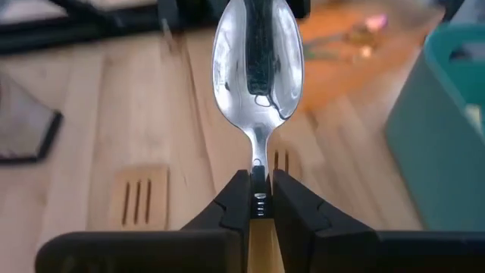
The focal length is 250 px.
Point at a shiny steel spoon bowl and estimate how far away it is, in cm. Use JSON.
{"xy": [258, 48], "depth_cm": 10.7}
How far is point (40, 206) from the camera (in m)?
0.26
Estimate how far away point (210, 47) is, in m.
0.41
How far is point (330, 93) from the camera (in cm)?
34.7
